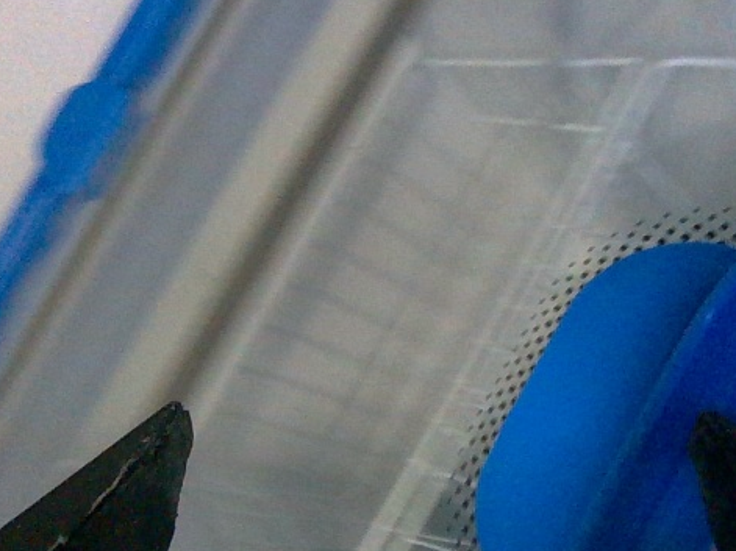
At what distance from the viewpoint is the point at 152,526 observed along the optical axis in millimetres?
86

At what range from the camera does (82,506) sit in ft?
0.238

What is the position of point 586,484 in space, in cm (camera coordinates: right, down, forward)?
(3.4, 3.3, 9.5)

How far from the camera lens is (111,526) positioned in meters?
0.076

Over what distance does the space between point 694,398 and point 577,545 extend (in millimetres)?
29

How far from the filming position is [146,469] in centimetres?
8.3

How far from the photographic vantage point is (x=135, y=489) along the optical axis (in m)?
0.081

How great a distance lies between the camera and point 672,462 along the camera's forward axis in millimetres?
93

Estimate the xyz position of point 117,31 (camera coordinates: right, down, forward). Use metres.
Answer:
(-0.172, -0.168, 0.439)

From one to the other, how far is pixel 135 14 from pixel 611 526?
457 mm

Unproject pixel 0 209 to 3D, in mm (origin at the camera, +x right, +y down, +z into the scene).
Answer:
(-249, -44, 429)

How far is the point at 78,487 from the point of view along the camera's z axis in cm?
7.6

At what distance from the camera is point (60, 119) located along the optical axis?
0.428m

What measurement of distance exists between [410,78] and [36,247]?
0.990 feet

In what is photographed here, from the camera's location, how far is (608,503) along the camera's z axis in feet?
0.291
